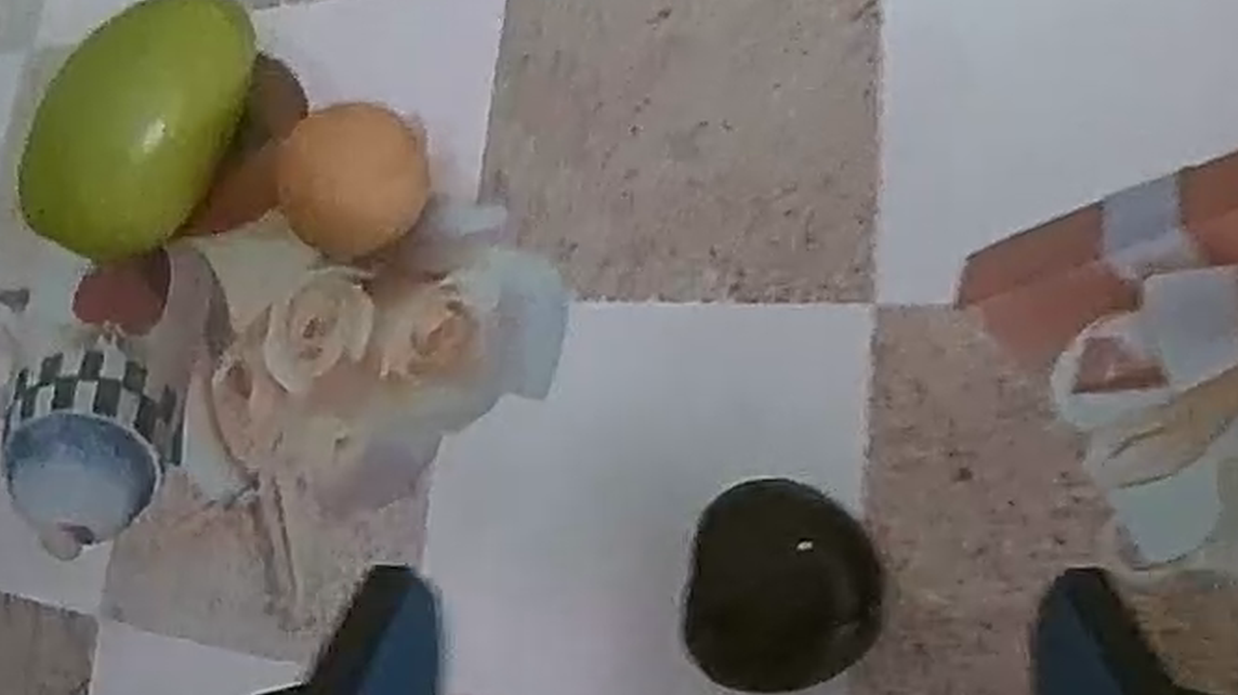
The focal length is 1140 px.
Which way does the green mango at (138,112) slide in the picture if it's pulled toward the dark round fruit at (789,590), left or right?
right
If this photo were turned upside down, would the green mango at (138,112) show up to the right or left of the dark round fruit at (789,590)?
right
